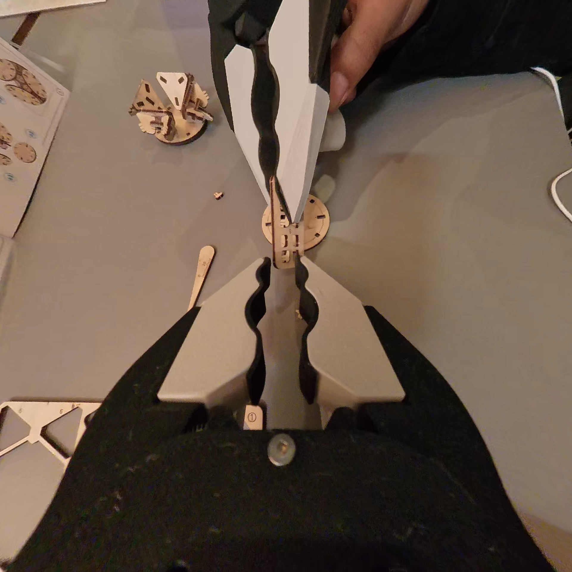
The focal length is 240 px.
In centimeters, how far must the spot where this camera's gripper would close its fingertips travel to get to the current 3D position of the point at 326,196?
7.9

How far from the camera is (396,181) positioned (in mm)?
192

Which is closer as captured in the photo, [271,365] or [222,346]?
[222,346]

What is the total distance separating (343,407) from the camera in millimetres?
61

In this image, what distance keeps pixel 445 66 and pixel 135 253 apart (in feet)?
0.990

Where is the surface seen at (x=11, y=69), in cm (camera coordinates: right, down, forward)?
(-25.8, -20.3, 22.6)

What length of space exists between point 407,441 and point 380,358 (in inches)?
0.93

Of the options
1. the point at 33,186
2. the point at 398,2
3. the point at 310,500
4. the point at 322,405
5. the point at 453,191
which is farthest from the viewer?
the point at 33,186

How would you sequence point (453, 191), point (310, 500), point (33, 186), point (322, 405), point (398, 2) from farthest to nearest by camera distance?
point (33, 186)
point (453, 191)
point (398, 2)
point (322, 405)
point (310, 500)

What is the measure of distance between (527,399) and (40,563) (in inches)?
8.17

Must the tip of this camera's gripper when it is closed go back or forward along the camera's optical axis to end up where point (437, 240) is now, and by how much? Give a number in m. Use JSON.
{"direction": "forward", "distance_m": 0.022}

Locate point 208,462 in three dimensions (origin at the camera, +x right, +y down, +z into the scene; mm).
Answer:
(-16, 35, 48)

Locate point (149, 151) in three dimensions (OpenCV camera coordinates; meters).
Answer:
(-0.131, -0.129, 0.229)

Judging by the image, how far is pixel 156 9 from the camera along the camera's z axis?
0.980 feet

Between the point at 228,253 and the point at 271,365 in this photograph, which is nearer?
the point at 271,365

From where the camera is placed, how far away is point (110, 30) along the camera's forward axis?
11.63 inches

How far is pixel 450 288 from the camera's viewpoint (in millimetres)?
163

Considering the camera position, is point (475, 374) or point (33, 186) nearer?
point (475, 374)

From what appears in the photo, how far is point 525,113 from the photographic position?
19.9 cm

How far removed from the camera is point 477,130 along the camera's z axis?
19.9 cm

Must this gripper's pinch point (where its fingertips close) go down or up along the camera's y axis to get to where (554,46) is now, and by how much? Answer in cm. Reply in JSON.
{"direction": "up", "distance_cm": 17.9}

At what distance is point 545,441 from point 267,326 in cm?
17.1

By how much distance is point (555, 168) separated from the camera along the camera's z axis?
18.1cm

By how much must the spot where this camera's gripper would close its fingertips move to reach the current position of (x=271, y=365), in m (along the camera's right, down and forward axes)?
(-0.009, 0.068, 0.008)

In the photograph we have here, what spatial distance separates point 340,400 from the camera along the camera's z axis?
6.7 cm

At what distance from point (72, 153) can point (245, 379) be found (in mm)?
307

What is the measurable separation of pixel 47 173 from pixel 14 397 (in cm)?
20.3
